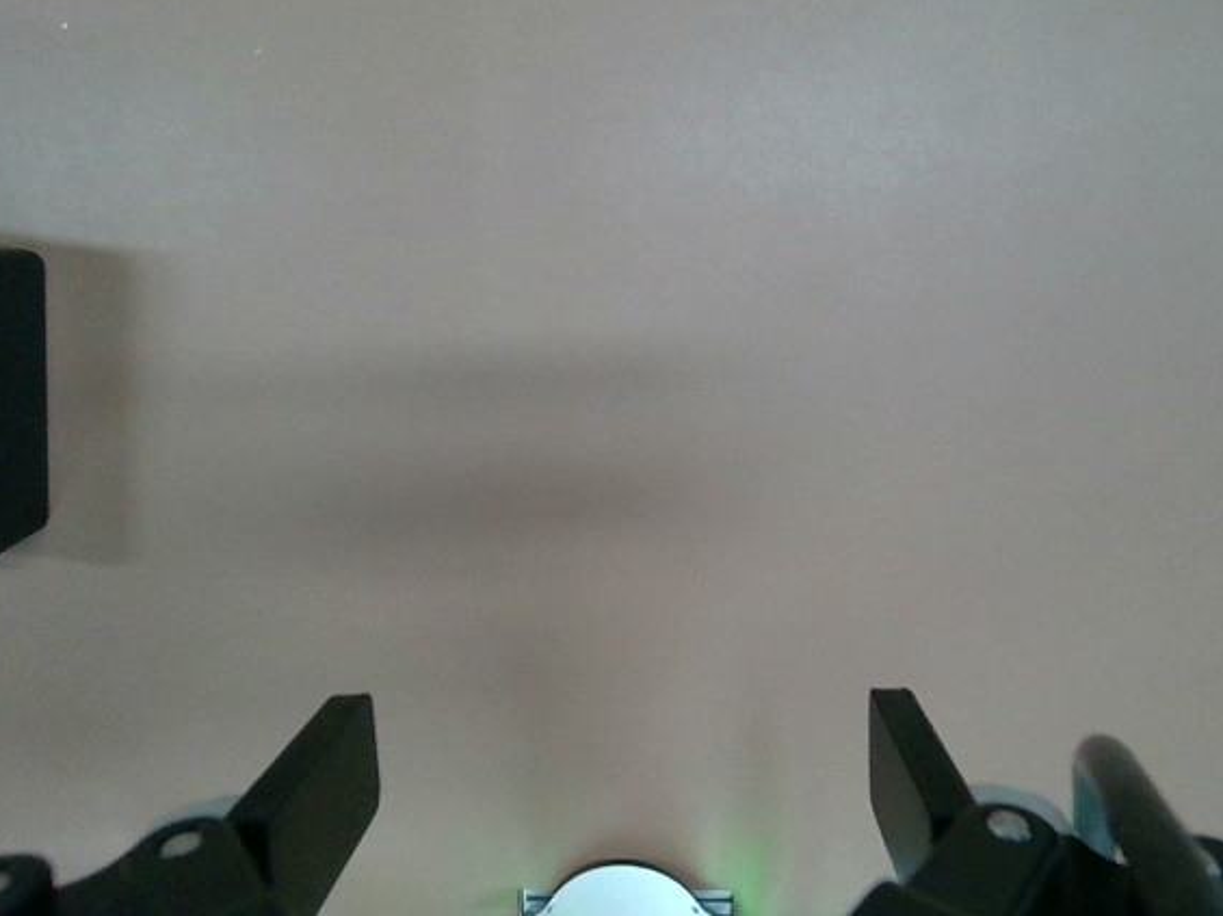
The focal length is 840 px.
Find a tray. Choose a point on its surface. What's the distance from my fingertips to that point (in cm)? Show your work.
Where the fingertips would meet: pixel (623, 704), depth: about 16.4 cm
Tray: pixel (7, 397), depth: about 60.3 cm
Forward = object depth - fingertip depth = 60.3 - 16.4 = 43.9 cm
Right of the fingertips: about -47.7 cm
Down from the fingertips: about -6.1 cm
Distance = sqrt(forward^2 + right^2 + down^2) = sqrt(43.9^2 + (-47.7)^2 + (-6.1)^2) = 65.1 cm
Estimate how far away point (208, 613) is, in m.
0.692
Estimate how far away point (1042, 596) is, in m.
0.660
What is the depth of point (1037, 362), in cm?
62.4
